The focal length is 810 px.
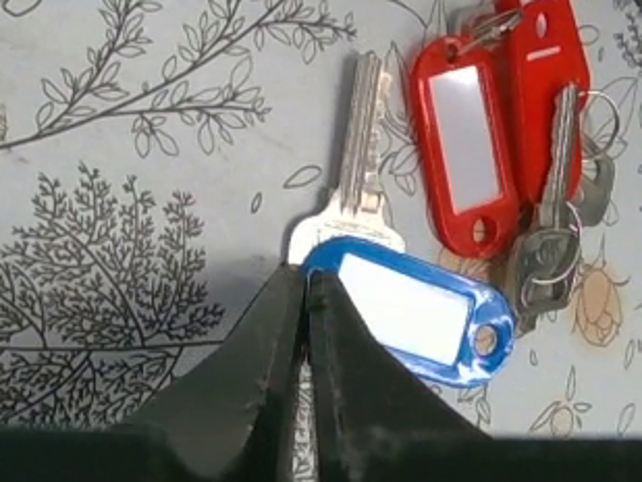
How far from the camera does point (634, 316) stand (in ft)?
0.688

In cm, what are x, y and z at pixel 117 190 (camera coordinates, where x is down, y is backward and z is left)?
(-0.9, -13.7, 3.5)

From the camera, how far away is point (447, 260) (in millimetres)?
176

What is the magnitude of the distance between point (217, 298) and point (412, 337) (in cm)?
4.1

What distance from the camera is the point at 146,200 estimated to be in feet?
0.460

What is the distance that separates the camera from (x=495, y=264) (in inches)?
7.22

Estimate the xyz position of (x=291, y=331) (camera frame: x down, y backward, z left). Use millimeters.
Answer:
(13, -116, 4)

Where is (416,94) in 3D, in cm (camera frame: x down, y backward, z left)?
(-3.1, -16.8, -2.0)

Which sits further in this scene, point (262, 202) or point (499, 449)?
point (262, 202)

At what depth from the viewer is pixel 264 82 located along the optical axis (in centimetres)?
15.1

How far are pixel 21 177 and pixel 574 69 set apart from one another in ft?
0.403

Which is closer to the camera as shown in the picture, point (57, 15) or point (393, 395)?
point (393, 395)

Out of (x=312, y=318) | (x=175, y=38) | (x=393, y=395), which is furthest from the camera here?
(x=175, y=38)

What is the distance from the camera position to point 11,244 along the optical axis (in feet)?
0.422

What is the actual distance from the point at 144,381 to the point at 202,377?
0.050 meters

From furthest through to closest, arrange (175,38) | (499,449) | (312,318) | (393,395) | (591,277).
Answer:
(591,277)
(175,38)
(312,318)
(393,395)
(499,449)

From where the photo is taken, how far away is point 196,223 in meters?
0.145

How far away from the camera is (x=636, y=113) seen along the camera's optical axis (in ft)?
0.684

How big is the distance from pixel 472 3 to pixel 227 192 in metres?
0.074

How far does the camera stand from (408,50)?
0.554ft

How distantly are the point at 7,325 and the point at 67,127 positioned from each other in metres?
0.033

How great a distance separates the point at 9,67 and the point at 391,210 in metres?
0.079

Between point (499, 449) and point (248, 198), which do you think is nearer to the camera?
point (499, 449)
